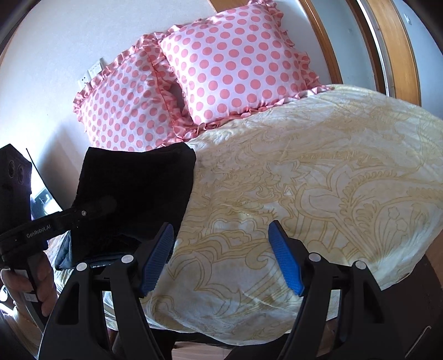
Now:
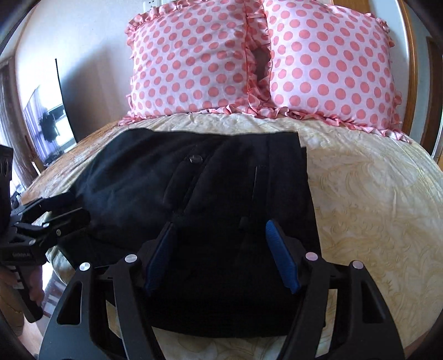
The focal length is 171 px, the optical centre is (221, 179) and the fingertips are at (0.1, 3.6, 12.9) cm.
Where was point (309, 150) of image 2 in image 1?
[212, 148]
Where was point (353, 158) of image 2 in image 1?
[250, 135]
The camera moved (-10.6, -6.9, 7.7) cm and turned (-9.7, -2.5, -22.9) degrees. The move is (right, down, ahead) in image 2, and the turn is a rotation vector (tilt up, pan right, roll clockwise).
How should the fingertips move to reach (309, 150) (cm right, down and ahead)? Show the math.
In image 1: (212, 148)
Lens distortion: too large to triangulate
Estimated depth: about 24.2 cm
Right of the camera: about 14.0 cm
Down from the camera: about -4.6 cm
From the fingertips = (right, down, depth) - fingertips = (14.0, -4.6, 24.2) - (0.1, 3.6, 12.9) = (13.9, -8.2, 11.3) cm
Between the fingers? no
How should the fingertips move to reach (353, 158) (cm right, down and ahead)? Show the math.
In image 1: (250, 135)
Lens distortion: too large to triangulate
Estimated depth: about 21.4 cm
Right of the camera: about 21.3 cm
Down from the camera: about -3.4 cm
From the fingertips = (right, down, depth) - fingertips = (21.3, -3.4, 21.4) - (0.1, 3.6, 12.9) = (21.2, -7.0, 8.5) cm
Between the fingers? no
